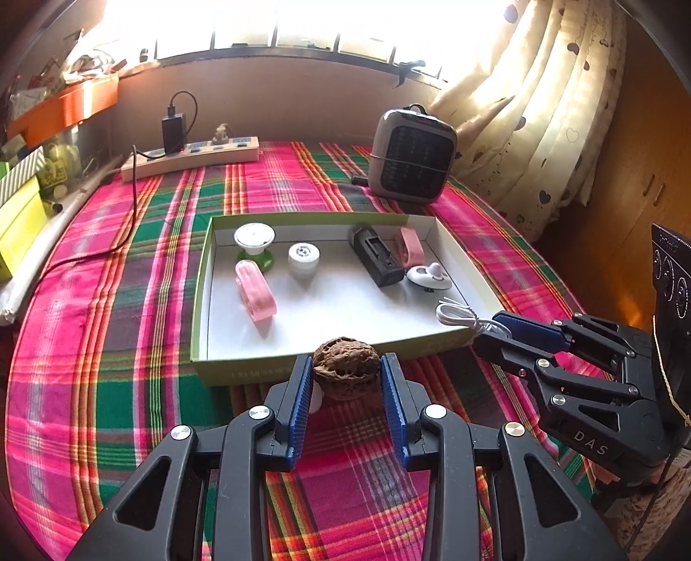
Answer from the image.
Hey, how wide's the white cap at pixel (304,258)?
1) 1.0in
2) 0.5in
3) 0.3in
1) 1.0in
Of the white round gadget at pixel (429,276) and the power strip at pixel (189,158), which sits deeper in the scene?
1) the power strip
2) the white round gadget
1) the power strip
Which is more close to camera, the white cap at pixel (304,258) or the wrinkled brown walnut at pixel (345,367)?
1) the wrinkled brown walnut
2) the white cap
1) the wrinkled brown walnut
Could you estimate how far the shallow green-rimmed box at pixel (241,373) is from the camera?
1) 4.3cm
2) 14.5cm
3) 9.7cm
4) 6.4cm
2) 14.5cm
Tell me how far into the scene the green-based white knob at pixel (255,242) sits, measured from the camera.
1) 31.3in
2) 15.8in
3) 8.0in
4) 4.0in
3) 8.0in
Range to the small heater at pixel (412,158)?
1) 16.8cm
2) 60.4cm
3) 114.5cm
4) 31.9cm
4) 31.9cm
